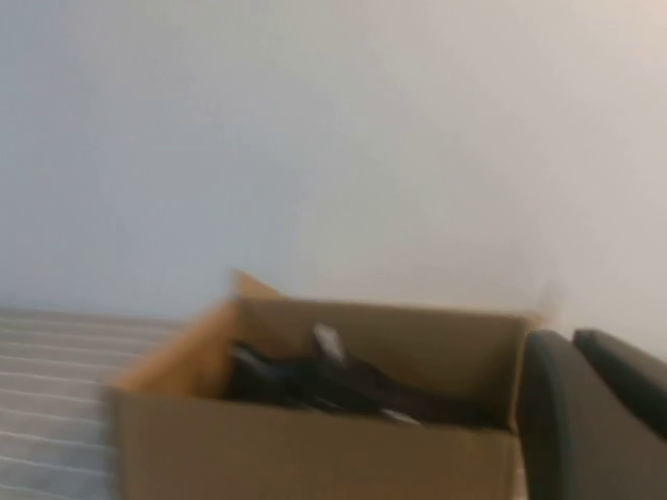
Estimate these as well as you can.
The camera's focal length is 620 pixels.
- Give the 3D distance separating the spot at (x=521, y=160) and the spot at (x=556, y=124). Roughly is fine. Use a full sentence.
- The direct distance between the spot at (x=521, y=160) and the spot at (x=556, y=124) works out to 52 mm.
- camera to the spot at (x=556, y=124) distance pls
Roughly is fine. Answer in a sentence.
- The camera's distance to the spot at (x=556, y=124) comes out to 685 mm.
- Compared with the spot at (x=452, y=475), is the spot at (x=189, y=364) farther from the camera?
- yes
